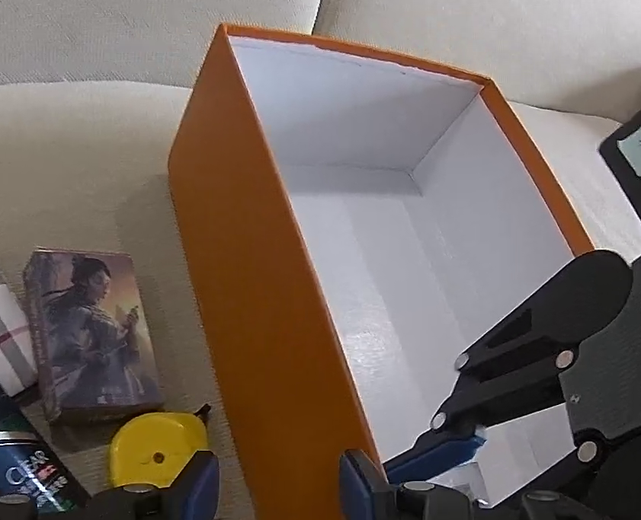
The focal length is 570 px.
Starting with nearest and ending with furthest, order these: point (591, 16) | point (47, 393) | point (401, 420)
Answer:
1. point (47, 393)
2. point (401, 420)
3. point (591, 16)

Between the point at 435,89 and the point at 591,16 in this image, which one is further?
the point at 591,16

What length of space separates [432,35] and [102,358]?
0.53m

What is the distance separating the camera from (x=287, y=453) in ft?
0.74

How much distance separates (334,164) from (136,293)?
0.636 feet

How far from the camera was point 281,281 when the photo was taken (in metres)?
0.23

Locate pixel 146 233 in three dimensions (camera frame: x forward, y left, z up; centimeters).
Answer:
(32.6, 10.2, 1.7)

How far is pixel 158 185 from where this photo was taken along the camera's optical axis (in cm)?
35.1

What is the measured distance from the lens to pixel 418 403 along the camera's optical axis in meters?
0.33

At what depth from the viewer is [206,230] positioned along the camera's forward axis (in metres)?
0.30

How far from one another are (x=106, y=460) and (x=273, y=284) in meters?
0.12

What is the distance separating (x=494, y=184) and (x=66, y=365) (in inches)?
11.20

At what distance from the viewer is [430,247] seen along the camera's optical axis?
404 millimetres

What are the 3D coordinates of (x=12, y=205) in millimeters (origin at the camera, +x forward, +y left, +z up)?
(302, 180, 36)

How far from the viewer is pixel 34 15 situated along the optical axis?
1.255ft

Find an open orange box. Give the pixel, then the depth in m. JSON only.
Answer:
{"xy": [246, 307], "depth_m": 0.256}

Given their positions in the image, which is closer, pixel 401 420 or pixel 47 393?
pixel 47 393

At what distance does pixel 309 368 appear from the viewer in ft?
0.69
